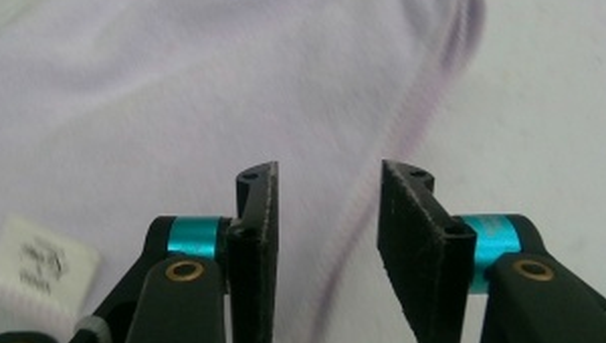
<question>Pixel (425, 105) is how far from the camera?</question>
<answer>8.2 inches</answer>
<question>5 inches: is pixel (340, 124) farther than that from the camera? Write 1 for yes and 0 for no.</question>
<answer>1</answer>
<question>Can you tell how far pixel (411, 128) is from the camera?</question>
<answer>7.9 inches</answer>
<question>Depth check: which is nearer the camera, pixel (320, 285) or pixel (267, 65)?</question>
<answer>pixel (320, 285)</answer>
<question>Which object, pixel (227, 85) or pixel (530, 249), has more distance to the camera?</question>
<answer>pixel (227, 85)</answer>
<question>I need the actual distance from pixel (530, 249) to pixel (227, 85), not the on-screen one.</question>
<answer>6.5 inches</answer>
